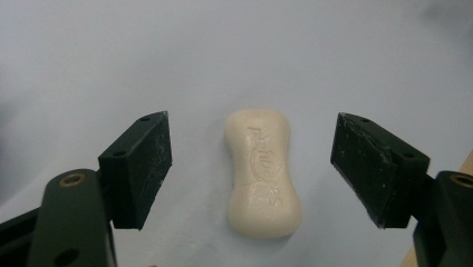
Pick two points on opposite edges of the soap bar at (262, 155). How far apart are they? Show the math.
Actual span ≈ 8.9 cm
Opposite edges: (260, 110), (266, 237)
Span in pixels = √((266 − 260)² + (237 − 110)²) = 127 px
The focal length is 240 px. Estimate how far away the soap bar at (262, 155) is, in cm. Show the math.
Depth = focal length × actual span / span in pixels = 240 × 8.9 / 127 = 16.8 cm
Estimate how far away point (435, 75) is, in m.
0.24
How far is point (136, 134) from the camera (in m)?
0.09
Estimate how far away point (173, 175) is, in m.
0.19
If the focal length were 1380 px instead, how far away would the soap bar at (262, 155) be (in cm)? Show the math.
Depth = focal length × actual span / span in pixels = 1380 × 8.9 / 127 = 96.7 cm
